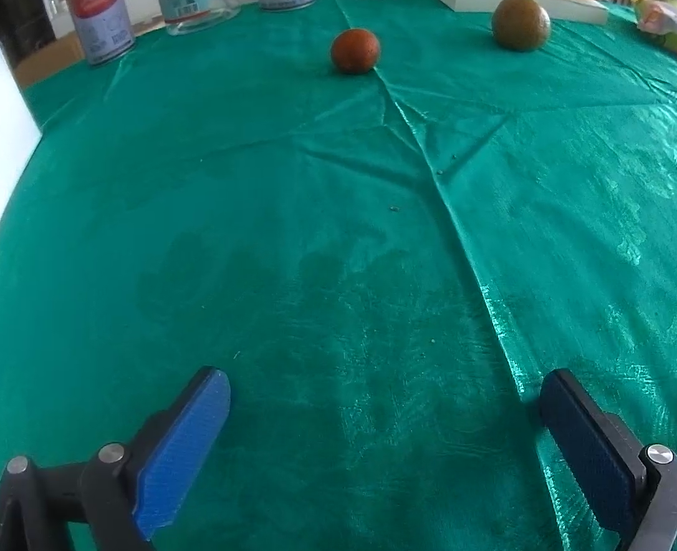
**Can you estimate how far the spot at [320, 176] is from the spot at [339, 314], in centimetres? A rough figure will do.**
~7 cm

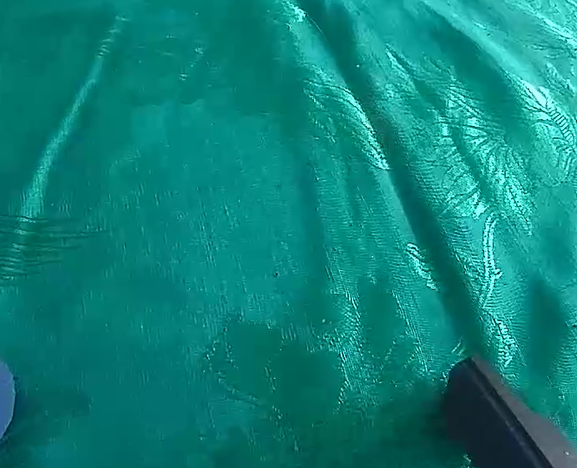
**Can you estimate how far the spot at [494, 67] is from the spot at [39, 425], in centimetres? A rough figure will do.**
~20 cm

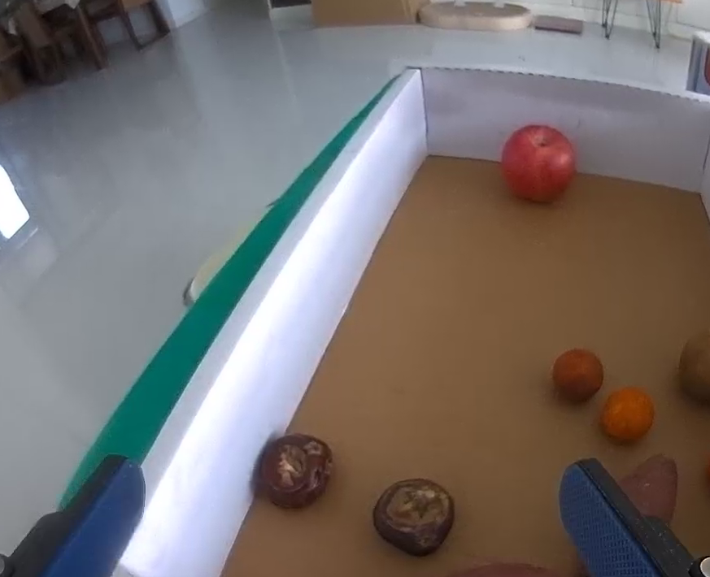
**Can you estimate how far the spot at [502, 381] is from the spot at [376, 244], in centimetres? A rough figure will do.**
~16 cm

